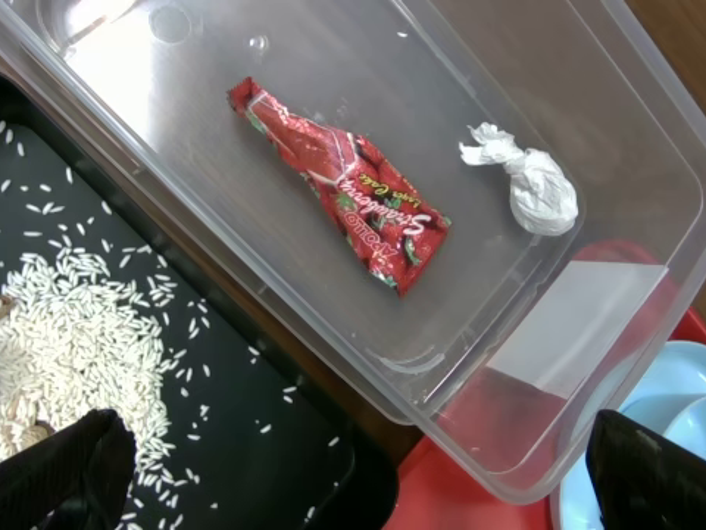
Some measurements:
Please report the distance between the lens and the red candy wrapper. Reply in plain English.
26.0 centimetres from the camera.
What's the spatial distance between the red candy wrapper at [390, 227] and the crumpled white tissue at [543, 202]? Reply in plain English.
Straight line: 8.8 centimetres.
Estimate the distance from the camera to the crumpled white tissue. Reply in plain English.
It's 26.8 centimetres away.
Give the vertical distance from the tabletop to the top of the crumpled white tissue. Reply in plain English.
Its top is 3.5 centimetres up.
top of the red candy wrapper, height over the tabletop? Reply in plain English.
Its top is 1.5 centimetres up.
